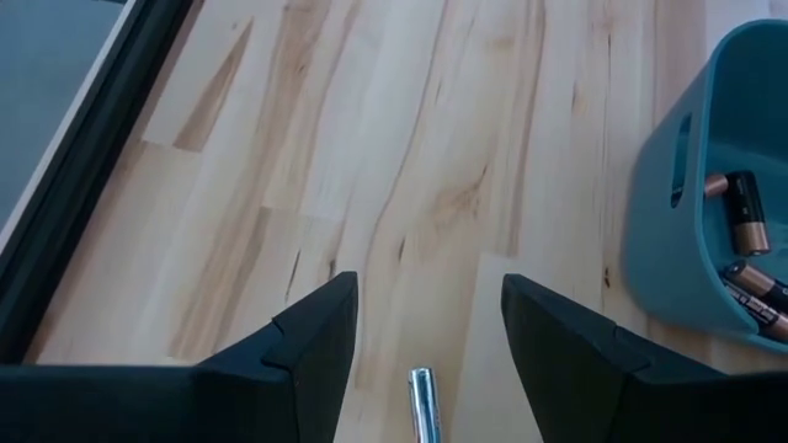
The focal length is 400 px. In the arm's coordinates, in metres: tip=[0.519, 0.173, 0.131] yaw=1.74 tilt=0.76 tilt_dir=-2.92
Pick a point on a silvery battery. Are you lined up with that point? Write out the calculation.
Silvery battery: pixel (422, 403)
Where the gripper would land if it went straight down: (427, 347)
Gap right in the picture ~ -0.003 m
Gap up in the picture ~ -0.027 m
Picture right, in the arm's axes = (cos(yaw), sin(yaw)) = (cos(1.74), sin(1.74)) = (-0.168, 0.986)
Picture up, in the arm's axes = (-sin(yaw), cos(yaw)) = (-0.986, -0.168)
Move = gap right * picture right + gap up * picture up = -0.003 * (-0.168, 0.986) + (-0.027) * (-0.986, -0.168) = (0.027, 0.002) m
Target = tip + move = (0.519, 0.173) + (0.027, 0.002) = (0.546, 0.175) m
Distance to move = sqrt(0.027**2 + 0.002**2) = 0.027 m
Lined up (within 0.02 m)? 0.027 >= 0.02, so no
